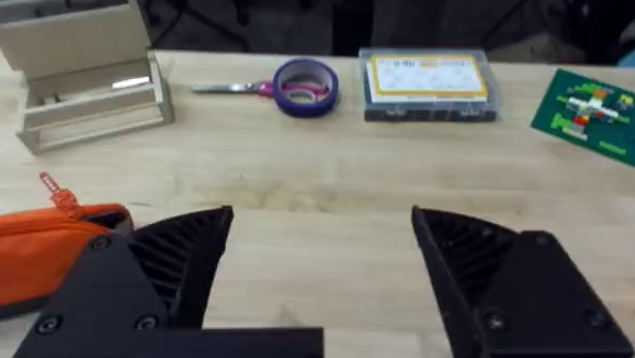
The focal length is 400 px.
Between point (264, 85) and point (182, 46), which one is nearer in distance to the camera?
point (264, 85)

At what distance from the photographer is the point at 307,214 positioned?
48.1 cm

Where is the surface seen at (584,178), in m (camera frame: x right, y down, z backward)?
(0.343, -0.001, -0.515)

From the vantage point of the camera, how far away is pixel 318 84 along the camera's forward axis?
62.0cm

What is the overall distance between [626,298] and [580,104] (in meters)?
0.28

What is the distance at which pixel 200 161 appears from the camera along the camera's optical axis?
53.3cm

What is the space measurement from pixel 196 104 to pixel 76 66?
0.577 feet

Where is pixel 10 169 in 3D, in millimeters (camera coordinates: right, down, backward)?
(-402, -12, -525)

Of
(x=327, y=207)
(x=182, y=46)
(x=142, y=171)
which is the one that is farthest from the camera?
(x=182, y=46)

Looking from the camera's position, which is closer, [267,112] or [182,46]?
[267,112]

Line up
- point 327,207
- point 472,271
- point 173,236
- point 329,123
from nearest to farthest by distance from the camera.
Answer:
point 472,271
point 173,236
point 327,207
point 329,123

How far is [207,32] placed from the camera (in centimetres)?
220.5

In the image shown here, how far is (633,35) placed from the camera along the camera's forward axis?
1.93m

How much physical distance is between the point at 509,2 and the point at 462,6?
289 millimetres

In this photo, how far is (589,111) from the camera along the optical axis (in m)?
0.57

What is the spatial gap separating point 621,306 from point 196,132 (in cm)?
54.4

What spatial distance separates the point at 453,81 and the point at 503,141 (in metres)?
0.11

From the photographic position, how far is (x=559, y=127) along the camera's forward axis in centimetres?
56.4

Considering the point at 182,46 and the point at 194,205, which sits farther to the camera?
the point at 182,46

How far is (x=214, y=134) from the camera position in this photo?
563 millimetres

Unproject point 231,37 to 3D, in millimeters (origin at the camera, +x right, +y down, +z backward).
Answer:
(-462, -763, -2169)

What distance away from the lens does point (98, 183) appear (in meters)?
0.51

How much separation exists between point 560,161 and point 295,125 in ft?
1.19
